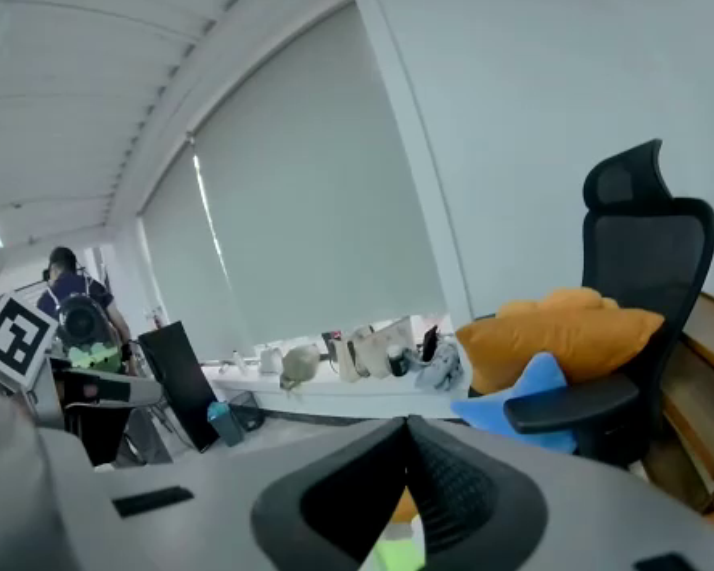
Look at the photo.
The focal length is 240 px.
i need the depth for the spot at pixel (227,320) roughly 206.6 centimetres
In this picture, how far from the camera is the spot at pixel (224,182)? roughly 165.3 centimetres
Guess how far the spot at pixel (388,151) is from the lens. roughly 107.6 centimetres
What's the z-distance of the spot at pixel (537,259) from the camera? roughly 71.2 centimetres
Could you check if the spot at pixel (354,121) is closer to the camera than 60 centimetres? no
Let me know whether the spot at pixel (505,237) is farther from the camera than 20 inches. yes
